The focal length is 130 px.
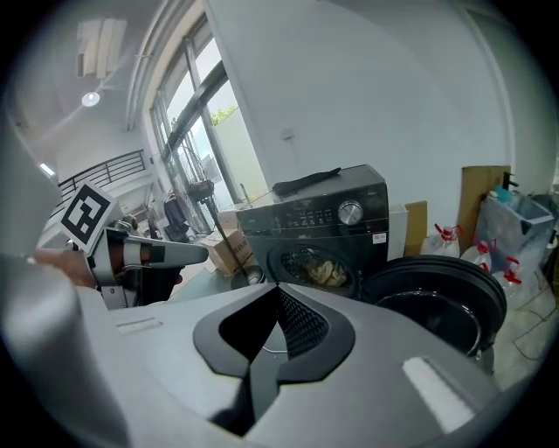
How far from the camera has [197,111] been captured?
1.511 meters

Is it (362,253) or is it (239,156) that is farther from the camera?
(239,156)

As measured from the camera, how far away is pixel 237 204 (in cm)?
194.2

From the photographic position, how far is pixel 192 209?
304.6 centimetres

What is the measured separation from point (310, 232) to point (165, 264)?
373 millimetres

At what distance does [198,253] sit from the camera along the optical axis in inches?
6.06

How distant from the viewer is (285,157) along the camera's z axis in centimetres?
107.1

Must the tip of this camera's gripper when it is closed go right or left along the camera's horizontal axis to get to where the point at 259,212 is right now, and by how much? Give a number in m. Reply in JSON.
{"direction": "left", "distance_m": 0.069}

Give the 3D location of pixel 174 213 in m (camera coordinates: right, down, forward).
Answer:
(-2.601, -0.185, 2.744)

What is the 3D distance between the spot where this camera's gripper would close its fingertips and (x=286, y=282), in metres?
0.658

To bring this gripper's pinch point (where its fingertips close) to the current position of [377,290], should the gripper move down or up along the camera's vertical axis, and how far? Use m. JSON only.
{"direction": "down", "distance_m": 0.154}

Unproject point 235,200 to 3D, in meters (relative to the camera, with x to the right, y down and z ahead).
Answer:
(-0.709, -0.328, 2.026)

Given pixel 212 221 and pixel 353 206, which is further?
pixel 212 221

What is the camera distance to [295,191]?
1.756 ft

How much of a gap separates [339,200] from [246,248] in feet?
4.607

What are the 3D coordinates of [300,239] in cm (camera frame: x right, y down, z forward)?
(6.9, 6.2, 45.1)

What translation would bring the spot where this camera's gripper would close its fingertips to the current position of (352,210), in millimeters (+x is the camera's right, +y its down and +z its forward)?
(191, -81, 205)

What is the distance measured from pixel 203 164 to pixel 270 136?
1658mm

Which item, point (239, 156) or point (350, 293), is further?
point (239, 156)

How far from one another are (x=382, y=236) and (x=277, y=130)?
1.087m

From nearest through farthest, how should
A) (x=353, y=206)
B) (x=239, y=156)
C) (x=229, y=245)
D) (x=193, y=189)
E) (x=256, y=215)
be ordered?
(x=353, y=206) < (x=256, y=215) < (x=193, y=189) < (x=229, y=245) < (x=239, y=156)

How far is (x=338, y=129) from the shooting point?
775 mm

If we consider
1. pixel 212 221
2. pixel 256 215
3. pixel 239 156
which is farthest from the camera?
pixel 212 221

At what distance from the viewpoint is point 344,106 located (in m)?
0.677

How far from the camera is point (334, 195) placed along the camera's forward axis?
0.329 m

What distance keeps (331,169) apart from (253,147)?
0.748 meters

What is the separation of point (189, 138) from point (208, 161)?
73.6 centimetres
